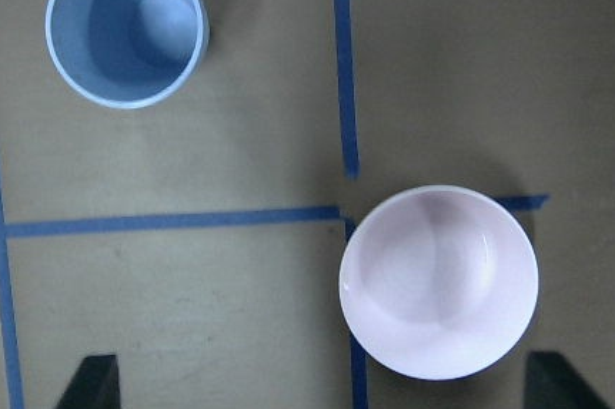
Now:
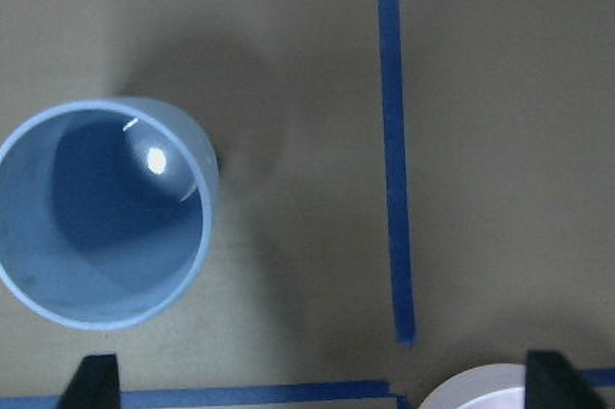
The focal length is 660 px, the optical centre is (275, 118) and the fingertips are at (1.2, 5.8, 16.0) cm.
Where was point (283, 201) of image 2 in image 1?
[258, 63]
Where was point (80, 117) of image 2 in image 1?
out of view
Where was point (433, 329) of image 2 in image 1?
[372, 165]
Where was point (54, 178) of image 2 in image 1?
[90, 27]
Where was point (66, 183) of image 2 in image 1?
[97, 37]
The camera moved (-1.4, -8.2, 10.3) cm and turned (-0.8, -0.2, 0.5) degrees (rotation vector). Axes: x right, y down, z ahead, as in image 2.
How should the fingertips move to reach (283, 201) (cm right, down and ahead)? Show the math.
In image 1: (258, 63)
Lens distortion: small
With the camera's turn undone = (258, 63) rotated by (0.8, 0.2, -0.5) degrees = (260, 54)
Shift in y = 54 − 201 = -147 px
Pixels from centre = 54 − 118 = -64 px
Depth = (focal length × move down − pixels from centre × move ahead) / shift = (660 × (-8.2) − (-64) × 10.3) / (-147) = (-5412 − (-659.2)) / (-147) = -4752.8 / (-147) = 32.3 cm
Right of the camera = (x − centre x) × depth / focal length = (283 − 275) × 32.3 / 660 = 0.4 cm
Down from the camera = (y − centre y) × depth / focal length = (201 − 118) × 32.3 / 660 = 4.1 cm
Offset = (right, down, depth) − fingertips = (0.4, 4.1, 32.3) − (1.2, 5.8, 16.0) = (-0.8, -1.7, 16.3) cm
Would closing now pinch that exact spot? no
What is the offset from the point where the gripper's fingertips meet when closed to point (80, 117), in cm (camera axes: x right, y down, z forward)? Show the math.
In image 1: out of view, so can't triangulate
Depth ≈ 26.5 cm
Right of the camera = (x − centre x) × depth / focal length = (80 − 275) × 26.5 / 660 = -7.8 cm
Down from the camera = (y − centre y) × depth / focal length = (117 − 118) × 26.5 / 660 = 0.0 cm
Offset = (right, down, depth) − fingertips = (-7.8, 0.0, 26.5) − (1.2, 5.8, 16.0) = (-9.0, -5.8, 10.5) cm
Would closing now pinch that exact spot? no
